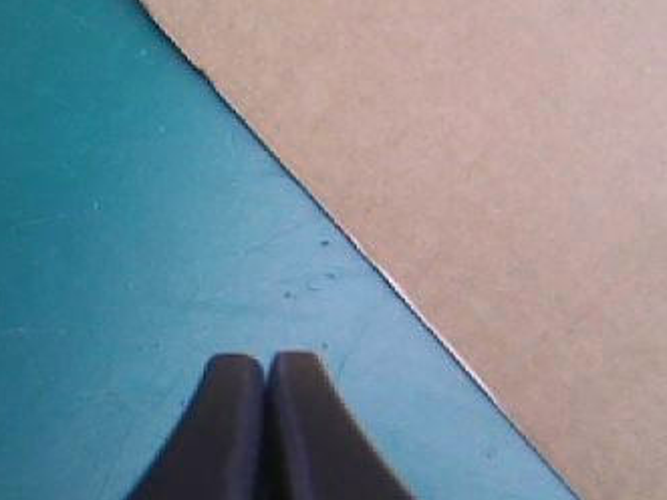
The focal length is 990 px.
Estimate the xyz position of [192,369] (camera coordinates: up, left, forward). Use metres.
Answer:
(-0.028, 0.033, 0.233)

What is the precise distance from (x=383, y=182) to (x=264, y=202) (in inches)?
1.15

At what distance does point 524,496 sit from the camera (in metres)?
0.229

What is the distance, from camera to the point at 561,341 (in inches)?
9.23

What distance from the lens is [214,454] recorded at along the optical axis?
0.094 m

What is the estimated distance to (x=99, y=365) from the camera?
23.3cm

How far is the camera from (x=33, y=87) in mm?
247

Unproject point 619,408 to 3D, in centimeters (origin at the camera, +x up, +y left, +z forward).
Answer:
(-3.4, -6.3, 23.2)

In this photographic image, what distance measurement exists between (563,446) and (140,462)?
94 millimetres

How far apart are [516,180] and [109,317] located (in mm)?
103

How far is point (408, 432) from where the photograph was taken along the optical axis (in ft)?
0.759

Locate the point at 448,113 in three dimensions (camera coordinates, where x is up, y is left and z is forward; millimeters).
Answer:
(33, -28, 245)

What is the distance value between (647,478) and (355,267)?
77mm

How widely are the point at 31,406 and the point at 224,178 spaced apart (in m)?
0.070

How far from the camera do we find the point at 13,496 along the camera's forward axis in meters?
0.226

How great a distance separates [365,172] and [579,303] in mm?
57

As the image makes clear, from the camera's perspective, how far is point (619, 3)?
0.253 m

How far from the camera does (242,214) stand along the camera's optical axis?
0.792ft
